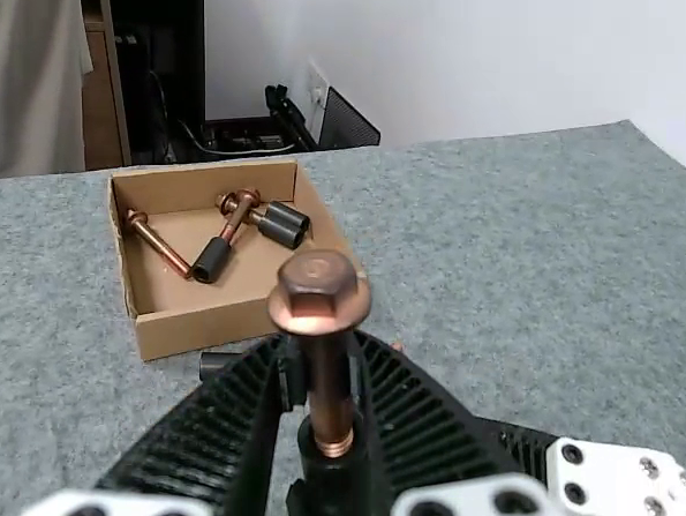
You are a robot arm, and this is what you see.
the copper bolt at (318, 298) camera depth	4.4 in
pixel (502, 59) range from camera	37.9 in
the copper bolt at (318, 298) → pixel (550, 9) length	35.5 in
